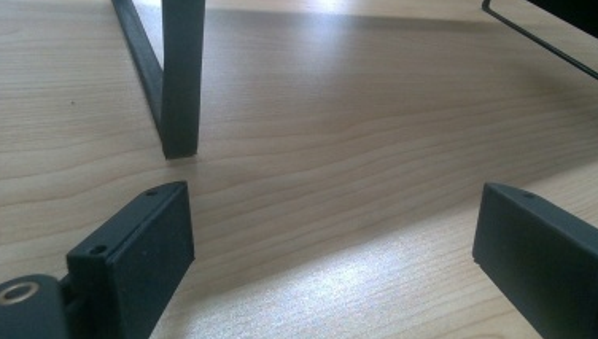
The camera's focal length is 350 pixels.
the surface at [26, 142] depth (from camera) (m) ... 0.143
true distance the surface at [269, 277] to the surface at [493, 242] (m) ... 0.075
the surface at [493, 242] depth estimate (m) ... 0.088
